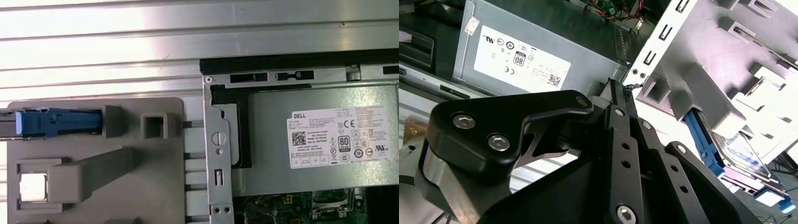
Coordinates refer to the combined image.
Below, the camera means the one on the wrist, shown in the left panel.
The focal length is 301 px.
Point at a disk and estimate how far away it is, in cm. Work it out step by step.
Position in the image: (61, 124)
Endpoints: (58, 108), (58, 135)
Span in pixels = 135 - 108 = 27 px
Physical span: about 2.3 cm
Depth = focal length * physical span / span in pixels = 301 * 2.3 / 27 = 25.6 cm
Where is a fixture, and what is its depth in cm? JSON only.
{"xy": [91, 169], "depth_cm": 25.3}
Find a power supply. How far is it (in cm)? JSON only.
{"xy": [326, 147], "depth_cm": 22.3}
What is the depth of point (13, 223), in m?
0.36
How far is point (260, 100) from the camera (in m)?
0.22
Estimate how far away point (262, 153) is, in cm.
22.1
